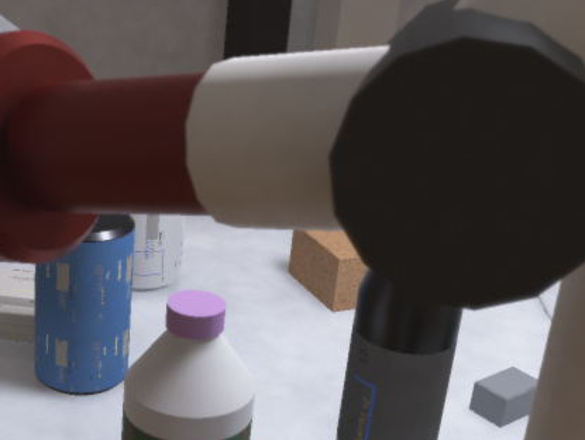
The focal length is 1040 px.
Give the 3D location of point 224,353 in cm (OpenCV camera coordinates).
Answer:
(-3.4, 6.7, 52.4)

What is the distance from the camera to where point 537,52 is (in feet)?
0.70

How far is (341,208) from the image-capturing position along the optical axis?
0.765ft

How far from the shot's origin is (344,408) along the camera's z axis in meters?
0.61

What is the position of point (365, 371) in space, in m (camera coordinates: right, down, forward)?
(0.041, 0.086, 0.588)

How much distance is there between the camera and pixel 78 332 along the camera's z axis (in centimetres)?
68.4

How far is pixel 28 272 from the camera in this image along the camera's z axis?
82.4 cm

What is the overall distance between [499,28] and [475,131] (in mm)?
24

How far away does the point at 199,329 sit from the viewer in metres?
0.51

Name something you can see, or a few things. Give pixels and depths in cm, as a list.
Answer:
- block [503, 396]: 72.3 cm

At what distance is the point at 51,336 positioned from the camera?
0.69 m

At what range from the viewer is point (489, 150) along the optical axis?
0.729 feet
